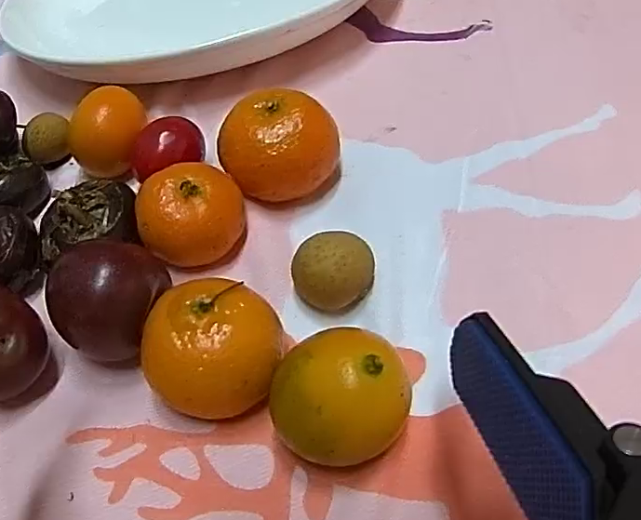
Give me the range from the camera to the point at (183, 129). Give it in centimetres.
21.6
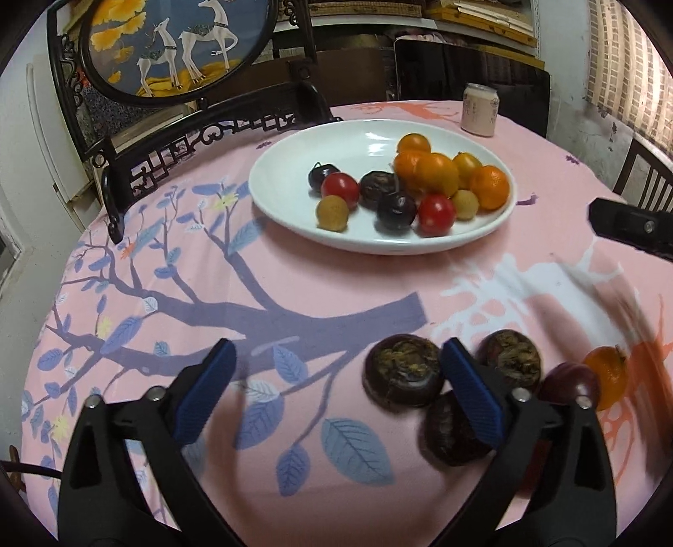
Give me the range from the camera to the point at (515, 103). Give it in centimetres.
118.3
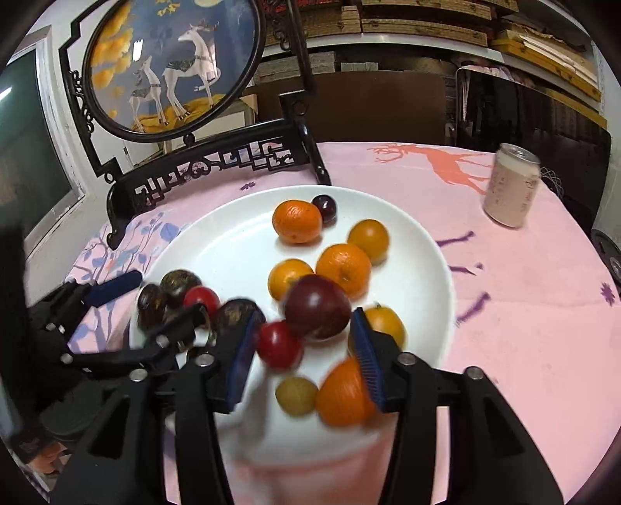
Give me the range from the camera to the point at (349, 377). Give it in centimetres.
10.0
